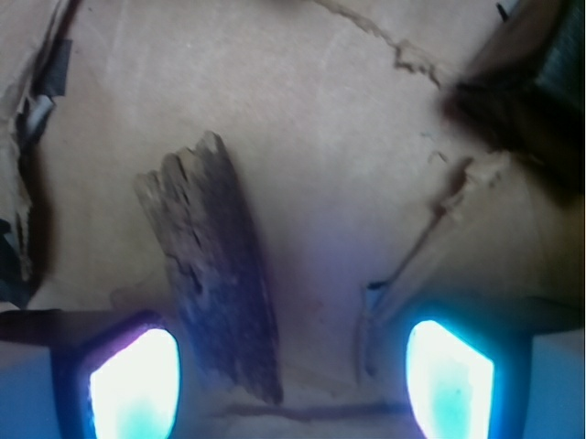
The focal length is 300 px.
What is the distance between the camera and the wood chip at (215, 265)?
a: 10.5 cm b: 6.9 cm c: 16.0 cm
b
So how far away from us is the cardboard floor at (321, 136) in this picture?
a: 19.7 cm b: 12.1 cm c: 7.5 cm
c
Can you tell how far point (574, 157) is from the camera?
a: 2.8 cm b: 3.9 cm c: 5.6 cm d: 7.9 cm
c
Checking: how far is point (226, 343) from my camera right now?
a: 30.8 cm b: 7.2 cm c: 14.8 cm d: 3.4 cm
b
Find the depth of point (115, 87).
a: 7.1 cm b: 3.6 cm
a
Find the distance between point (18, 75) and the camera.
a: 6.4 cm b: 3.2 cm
a
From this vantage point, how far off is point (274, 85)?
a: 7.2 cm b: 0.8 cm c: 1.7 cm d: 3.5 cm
a
